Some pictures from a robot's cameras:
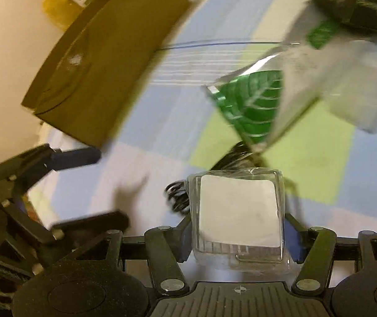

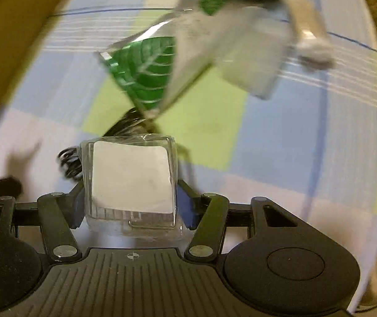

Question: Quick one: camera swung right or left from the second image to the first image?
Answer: Left

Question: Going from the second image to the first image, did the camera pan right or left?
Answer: Left

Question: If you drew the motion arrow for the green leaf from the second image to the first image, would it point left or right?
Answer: Right

